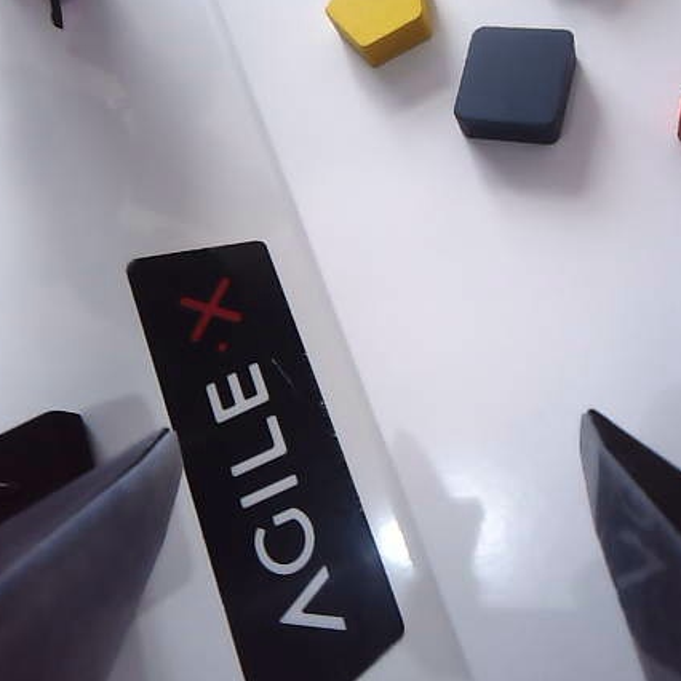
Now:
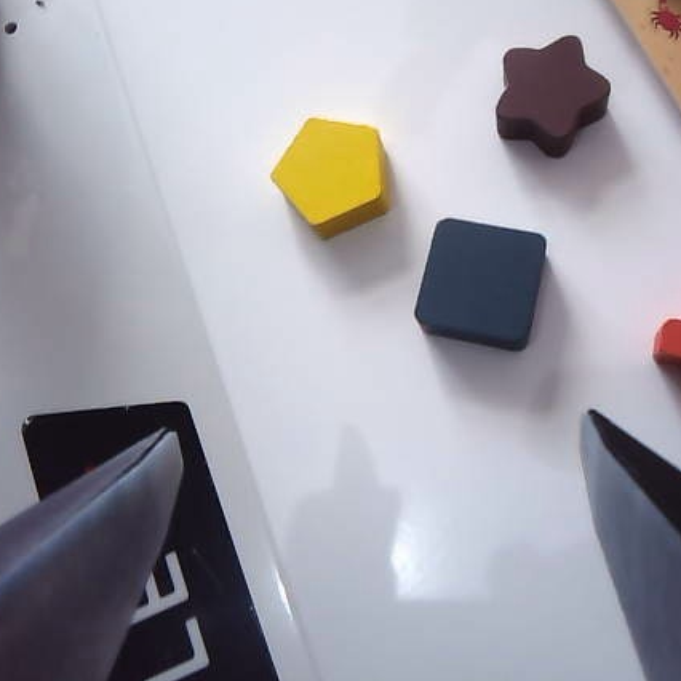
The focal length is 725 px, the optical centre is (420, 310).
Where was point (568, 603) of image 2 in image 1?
[602, 361]
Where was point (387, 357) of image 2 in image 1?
[434, 163]
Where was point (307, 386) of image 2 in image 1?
[365, 196]
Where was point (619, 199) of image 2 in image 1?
out of view
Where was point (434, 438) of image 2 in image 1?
[477, 230]
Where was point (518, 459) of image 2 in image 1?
[554, 241]
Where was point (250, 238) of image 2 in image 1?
[310, 74]
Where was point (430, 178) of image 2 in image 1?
[468, 2]
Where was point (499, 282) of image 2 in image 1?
[529, 74]
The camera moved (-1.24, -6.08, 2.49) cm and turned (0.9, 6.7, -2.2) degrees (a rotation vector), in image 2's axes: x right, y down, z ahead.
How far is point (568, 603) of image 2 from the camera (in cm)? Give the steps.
In image 1: (602, 361)
Lens distortion: small
Corrected for the turn = (602, 361) rotated by (-0.9, -6.7, 2.2) degrees = (512, 376)
Shift in y = 376 - 603 = -227 px
Pixels from centre = 376 - 310 = 66 px
Depth = (focal length · move down - pixels from centre · move ahead) / shift = (725 · (-6.08) - 66 · 2.49) / (-227) = (-4408 - 164.34) / (-227) = -4572.34 / (-227) = 20.1 cm
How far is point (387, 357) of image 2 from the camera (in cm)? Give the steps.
In image 1: (434, 163)
Lens distortion: small
Corrected for the turn = (434, 163) rotated by (-0.9, -6.7, 2.2) degrees = (355, 173)
Shift in y = 173 - 357 = -184 px
Pixels from centre = 173 - 310 = -137 px
Depth = (focal length · move down - pixels from centre · move ahead) / shift = (725 · (-6.08) - (-137) · 2.49) / (-184) = (-4408 - (-341.13)) / (-184) = -4066.87 / (-184) = 22.1 cm
